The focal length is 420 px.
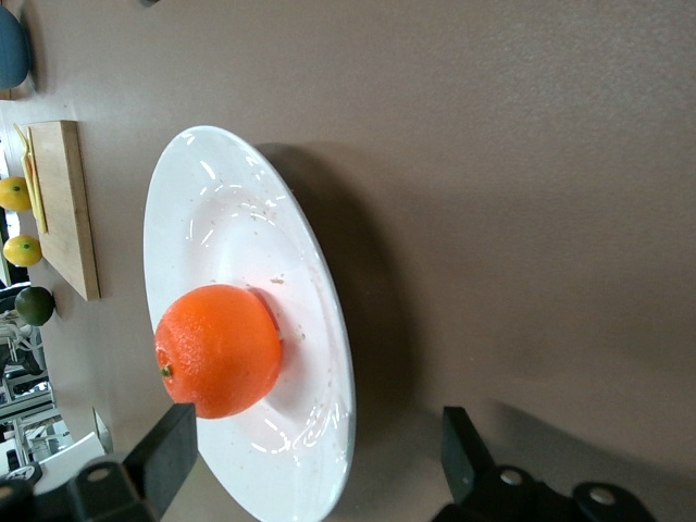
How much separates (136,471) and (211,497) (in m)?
0.33

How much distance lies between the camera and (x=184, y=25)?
27.7cm

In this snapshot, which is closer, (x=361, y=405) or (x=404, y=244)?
(x=404, y=244)

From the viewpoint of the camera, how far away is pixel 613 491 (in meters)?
0.10

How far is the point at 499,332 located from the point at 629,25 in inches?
3.80

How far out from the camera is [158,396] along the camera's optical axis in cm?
45.6

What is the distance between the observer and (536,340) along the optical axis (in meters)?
0.14

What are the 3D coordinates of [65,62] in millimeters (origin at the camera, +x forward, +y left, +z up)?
(500, 342, 241)

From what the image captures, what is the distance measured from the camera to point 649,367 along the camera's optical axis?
0.381 ft

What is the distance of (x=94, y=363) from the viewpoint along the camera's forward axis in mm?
690

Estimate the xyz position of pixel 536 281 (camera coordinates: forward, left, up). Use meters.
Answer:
(0.135, -0.060, -0.006)

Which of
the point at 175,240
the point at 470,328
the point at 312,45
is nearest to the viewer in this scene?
the point at 470,328

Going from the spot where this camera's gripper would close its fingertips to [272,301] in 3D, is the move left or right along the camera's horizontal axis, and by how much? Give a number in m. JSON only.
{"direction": "left", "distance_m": 0.034}

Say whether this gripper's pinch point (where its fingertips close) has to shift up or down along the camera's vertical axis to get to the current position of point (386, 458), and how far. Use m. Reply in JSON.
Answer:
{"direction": "down", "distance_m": 0.035}

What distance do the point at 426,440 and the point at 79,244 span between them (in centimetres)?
54.7

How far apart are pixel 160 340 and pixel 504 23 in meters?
0.21

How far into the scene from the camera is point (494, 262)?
0.476ft

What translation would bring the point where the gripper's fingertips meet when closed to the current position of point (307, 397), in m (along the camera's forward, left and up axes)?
(0.060, 0.012, -0.012)

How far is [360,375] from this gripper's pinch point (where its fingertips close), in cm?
4.5

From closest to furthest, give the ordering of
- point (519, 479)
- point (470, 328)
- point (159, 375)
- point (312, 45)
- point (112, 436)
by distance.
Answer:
1. point (519, 479)
2. point (470, 328)
3. point (312, 45)
4. point (159, 375)
5. point (112, 436)

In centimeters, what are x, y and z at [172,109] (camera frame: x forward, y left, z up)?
(31.0, 13.2, 11.4)

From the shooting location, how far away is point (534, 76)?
0.412 feet

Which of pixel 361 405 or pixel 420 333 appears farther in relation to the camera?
pixel 361 405

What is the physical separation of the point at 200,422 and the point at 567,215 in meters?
0.27

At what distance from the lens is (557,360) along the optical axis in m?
0.14

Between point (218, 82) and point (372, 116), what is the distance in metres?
0.13

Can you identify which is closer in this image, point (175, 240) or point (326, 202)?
point (326, 202)
